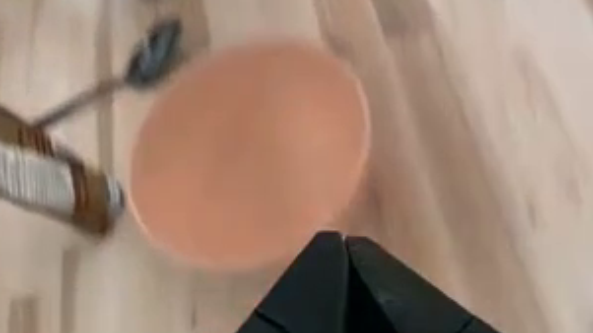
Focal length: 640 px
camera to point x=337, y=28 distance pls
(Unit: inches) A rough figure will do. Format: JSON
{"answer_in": 19}
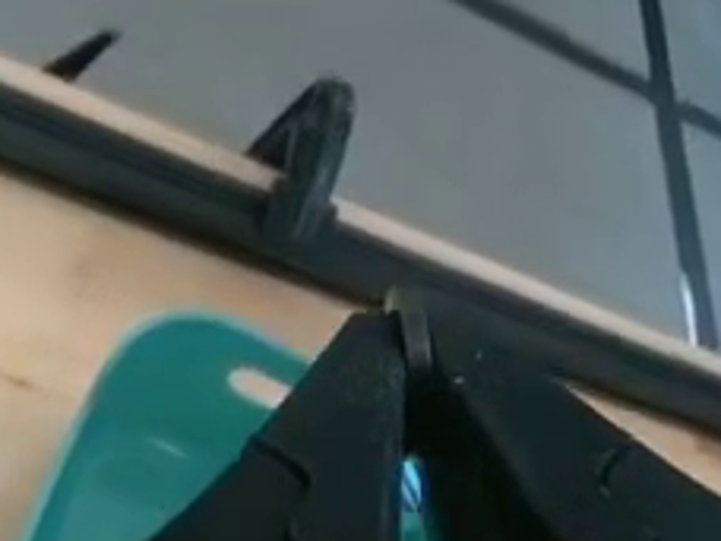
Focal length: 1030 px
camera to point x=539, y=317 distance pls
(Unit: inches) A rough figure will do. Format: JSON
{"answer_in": 16}
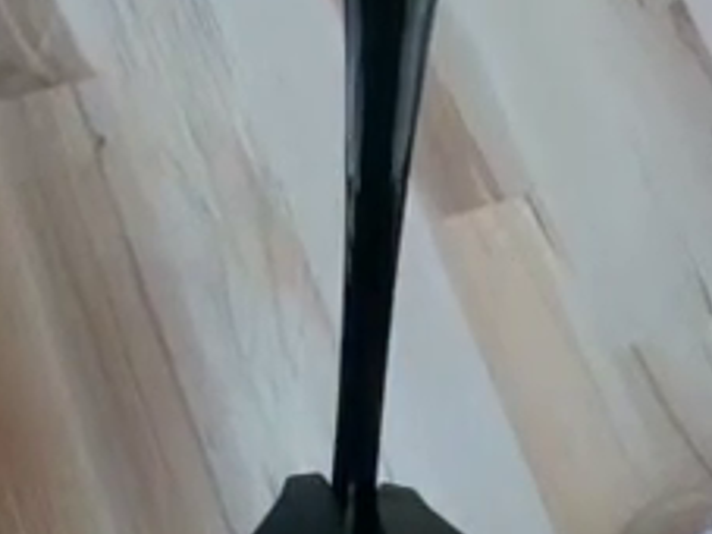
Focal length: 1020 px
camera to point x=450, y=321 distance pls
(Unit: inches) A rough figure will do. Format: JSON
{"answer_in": 14}
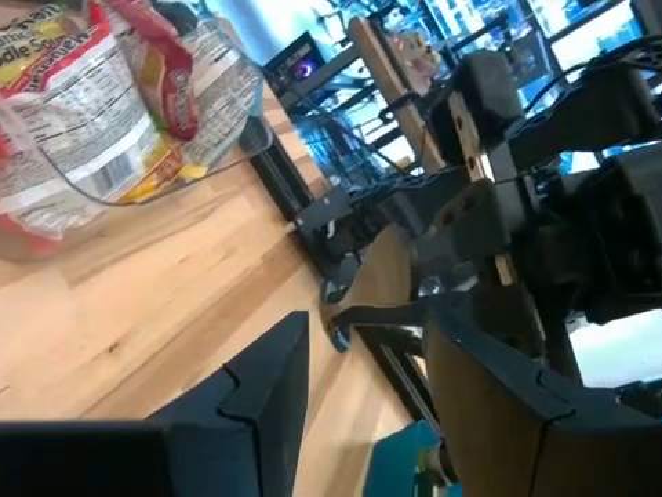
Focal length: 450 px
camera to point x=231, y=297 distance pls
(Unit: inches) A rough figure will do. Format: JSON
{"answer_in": 18}
